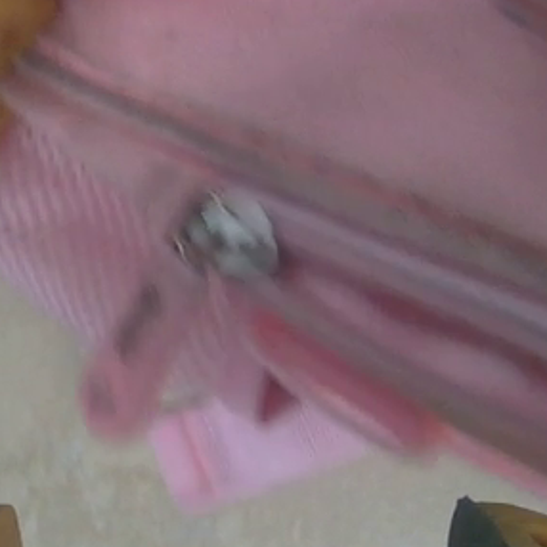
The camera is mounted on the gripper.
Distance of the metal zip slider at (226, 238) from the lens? 11 centimeters
